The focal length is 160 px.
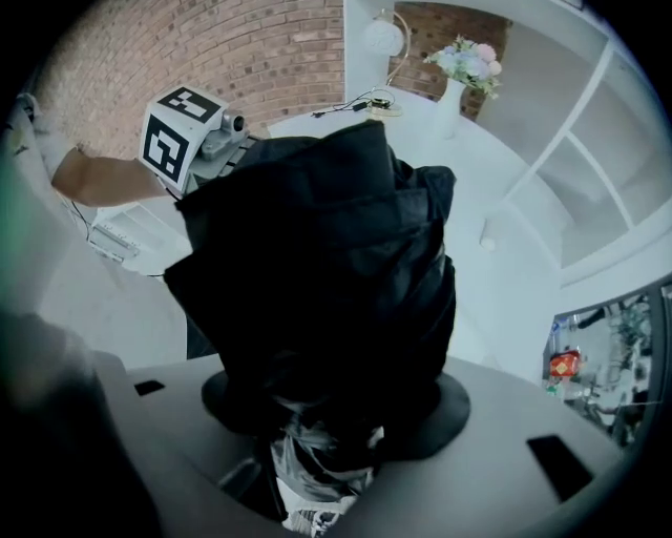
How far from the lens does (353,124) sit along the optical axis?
1.350ft

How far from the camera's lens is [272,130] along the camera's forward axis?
425 mm

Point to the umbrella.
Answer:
(314, 252)

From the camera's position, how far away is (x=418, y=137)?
383 mm

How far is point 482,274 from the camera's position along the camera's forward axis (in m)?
0.221

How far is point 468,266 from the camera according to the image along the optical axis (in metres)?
0.226

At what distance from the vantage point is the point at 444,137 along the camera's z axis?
0.386m

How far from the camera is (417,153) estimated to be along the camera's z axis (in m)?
0.342
